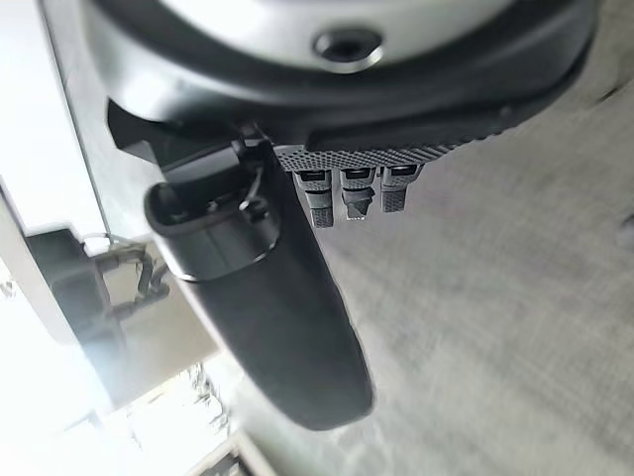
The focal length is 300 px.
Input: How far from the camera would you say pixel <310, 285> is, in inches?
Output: 3.2 inches
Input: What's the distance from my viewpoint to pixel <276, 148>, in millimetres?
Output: 72 millimetres
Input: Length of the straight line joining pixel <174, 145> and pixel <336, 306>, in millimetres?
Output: 59 millimetres
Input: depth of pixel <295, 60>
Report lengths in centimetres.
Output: 5.0 centimetres
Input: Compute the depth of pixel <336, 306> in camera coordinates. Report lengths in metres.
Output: 0.090 metres
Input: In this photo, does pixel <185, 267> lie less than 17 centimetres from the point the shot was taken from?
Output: yep
